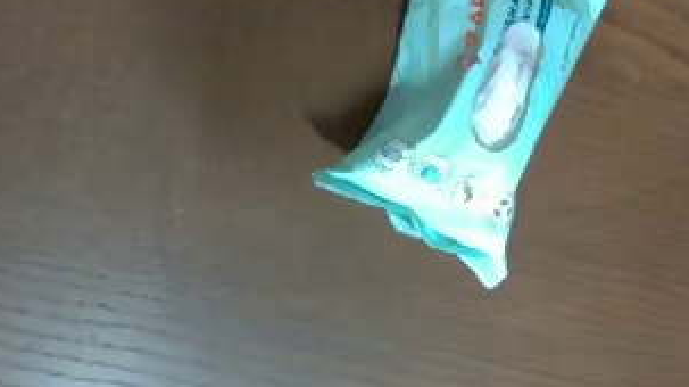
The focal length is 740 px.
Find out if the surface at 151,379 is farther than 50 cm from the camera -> nope
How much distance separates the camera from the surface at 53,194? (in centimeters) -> 26.6 cm
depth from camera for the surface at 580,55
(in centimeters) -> 29.6 cm
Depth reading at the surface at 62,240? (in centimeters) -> 26.7 cm
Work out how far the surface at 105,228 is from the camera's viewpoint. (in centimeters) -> 26.9 cm
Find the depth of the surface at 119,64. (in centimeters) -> 26.8 cm
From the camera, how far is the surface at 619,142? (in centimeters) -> 30.0 cm
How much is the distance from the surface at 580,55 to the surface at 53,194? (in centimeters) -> 20.4 cm
